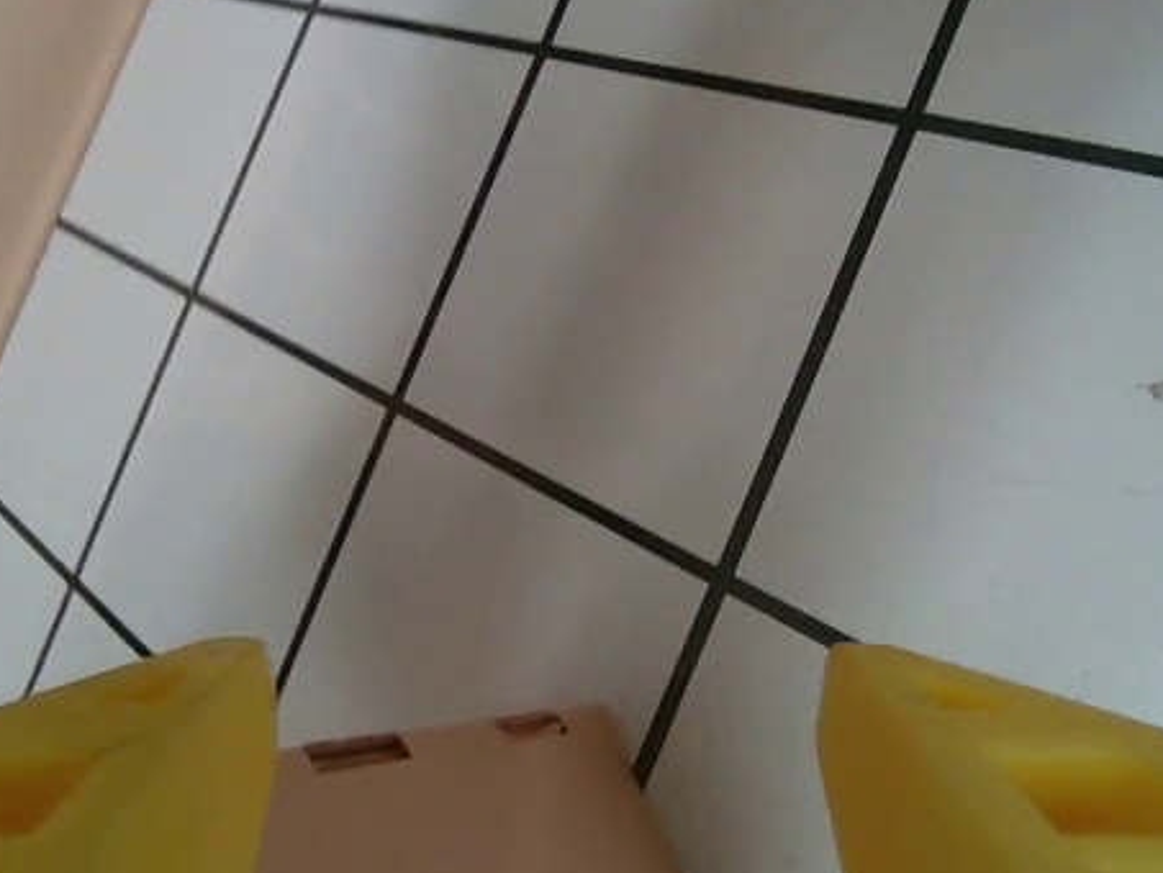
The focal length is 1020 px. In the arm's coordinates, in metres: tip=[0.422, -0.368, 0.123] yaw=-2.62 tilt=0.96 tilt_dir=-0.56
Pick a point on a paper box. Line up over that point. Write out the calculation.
Paper box: pixel (460, 833)
Spot straight below the gripper: (890, 687)
Offset right in the picture ≈ -0.050 m
Offset up in the picture ≈ -0.020 m
Picture right, in the arm's axes = (cos(yaw), sin(yaw)) = (cos(-2.62), sin(-2.62)) = (-0.867, -0.498)
Picture up, in the arm's axes = (-sin(yaw), cos(yaw)) = (0.498, -0.867)
Move = offset right · picture right + offset up · picture up = -0.050 · (-0.867, -0.498) + (-0.020) · (0.498, -0.867) = (0.033, 0.042) m
Goal = tip + move = (0.422, -0.368) + (0.033, 0.042) = (0.455, -0.326) m
Length of the move = √(0.033² + 0.042²) = 0.053 m
Lined up before moving (within 0.02 m)? 0.053 ≥ 0.02, so no
